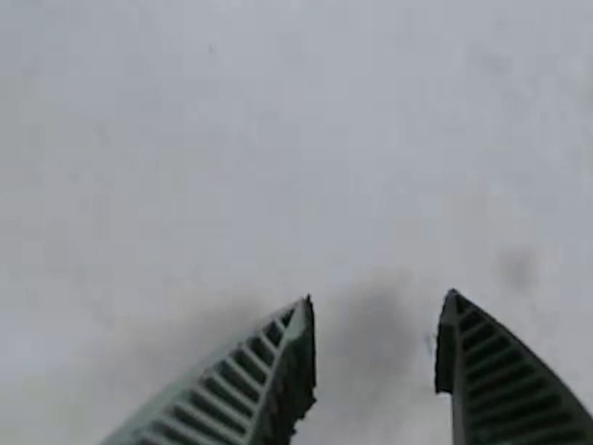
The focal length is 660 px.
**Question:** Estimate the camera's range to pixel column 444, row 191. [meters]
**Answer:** Maybe 0.167 meters.

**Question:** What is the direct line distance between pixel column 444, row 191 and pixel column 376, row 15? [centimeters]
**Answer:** About 4.8 centimeters.

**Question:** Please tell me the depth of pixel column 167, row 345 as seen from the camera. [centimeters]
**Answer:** That's 17.4 centimeters.

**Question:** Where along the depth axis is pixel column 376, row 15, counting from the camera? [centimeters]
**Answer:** It's roughly 16.4 centimeters from the lens.

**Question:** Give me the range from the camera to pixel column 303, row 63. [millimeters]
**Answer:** 166 millimeters, roughly.

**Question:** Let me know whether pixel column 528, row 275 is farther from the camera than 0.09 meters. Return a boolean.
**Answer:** true

